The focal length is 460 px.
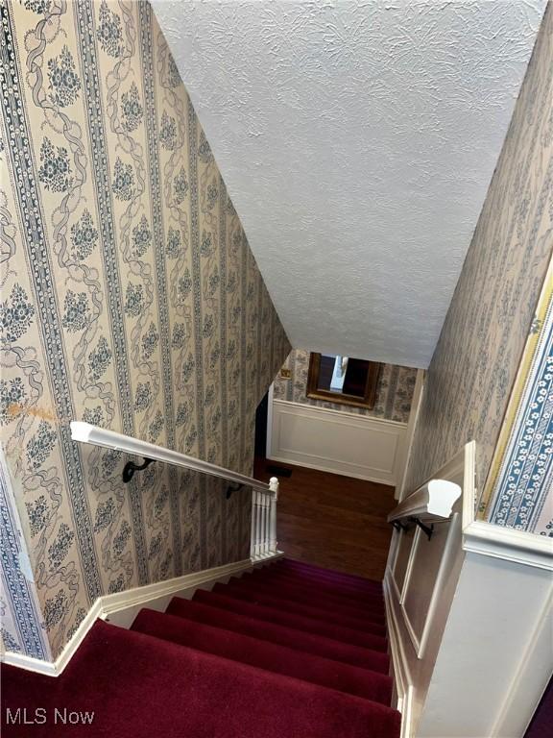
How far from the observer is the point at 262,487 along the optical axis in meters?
3.28

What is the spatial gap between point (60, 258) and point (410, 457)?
12.9 ft

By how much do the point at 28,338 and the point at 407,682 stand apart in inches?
63.6

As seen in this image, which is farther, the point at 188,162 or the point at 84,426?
the point at 188,162

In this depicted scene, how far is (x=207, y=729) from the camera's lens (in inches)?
51.8

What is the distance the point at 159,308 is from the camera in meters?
1.66

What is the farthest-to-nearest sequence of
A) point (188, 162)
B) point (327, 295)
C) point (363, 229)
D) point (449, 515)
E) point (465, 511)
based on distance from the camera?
1. point (327, 295)
2. point (363, 229)
3. point (188, 162)
4. point (449, 515)
5. point (465, 511)

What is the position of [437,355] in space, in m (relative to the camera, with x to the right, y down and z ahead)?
(1.03, -0.09, 2.95)

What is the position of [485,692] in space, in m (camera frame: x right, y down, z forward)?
(0.55, 0.85, 1.21)

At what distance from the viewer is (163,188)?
155 cm

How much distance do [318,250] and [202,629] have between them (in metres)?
1.75

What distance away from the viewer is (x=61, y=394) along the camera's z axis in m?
1.21

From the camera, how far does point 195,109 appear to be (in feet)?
5.39

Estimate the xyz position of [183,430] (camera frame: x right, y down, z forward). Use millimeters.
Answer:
(-418, 280, 2084)

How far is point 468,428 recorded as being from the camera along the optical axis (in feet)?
4.78

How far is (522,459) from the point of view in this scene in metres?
1.00

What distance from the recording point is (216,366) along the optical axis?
2334mm

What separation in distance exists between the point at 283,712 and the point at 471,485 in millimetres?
889

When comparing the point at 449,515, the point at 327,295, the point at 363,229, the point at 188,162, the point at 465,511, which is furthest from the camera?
the point at 327,295

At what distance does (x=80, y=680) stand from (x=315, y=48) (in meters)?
2.00

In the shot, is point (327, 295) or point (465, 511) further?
point (327, 295)

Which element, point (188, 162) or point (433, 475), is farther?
point (433, 475)

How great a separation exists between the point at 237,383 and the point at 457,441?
139 centimetres
